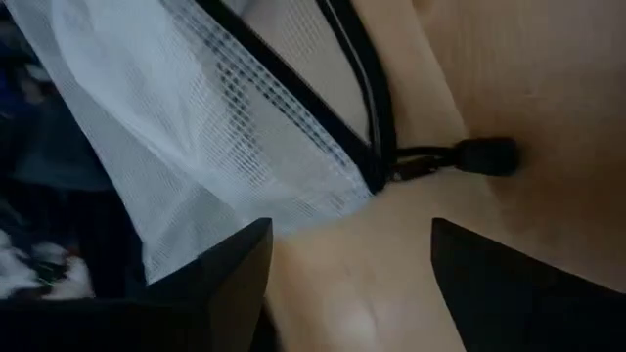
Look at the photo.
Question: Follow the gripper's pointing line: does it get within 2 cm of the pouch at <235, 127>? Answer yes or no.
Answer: No.

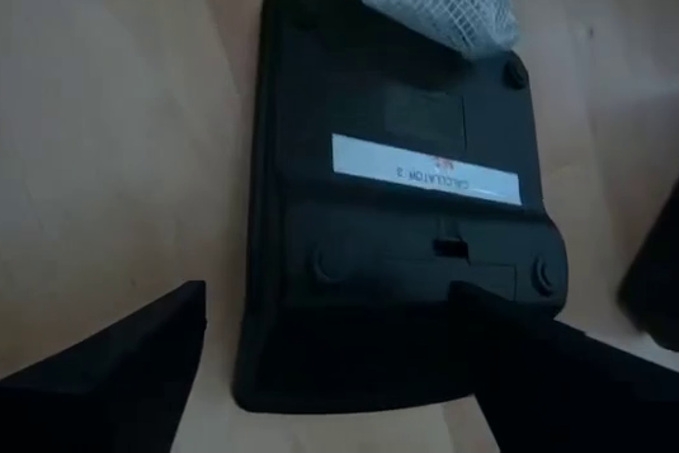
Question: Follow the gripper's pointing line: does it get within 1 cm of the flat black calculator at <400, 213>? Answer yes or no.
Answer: No.

